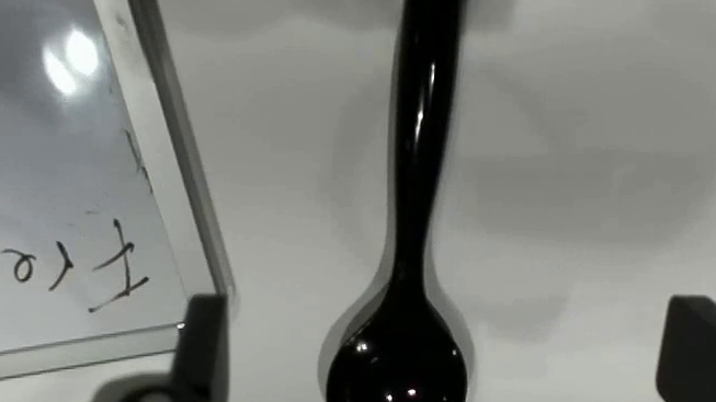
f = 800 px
The camera depth at point column 458, row 88 is 11.0 in.
The segment joining point column 634, row 159 and point column 699, row 226 has a length of 1.6 in.
The distance from the camera to point column 25, row 286 is 11.9 in.
The estimated depth of point column 699, row 226 from the camera is 12.2 in.
The camera depth at point column 634, row 159 is 11.7 in.
As far as I can tell, point column 683, row 284 is 12.7 in from the camera.
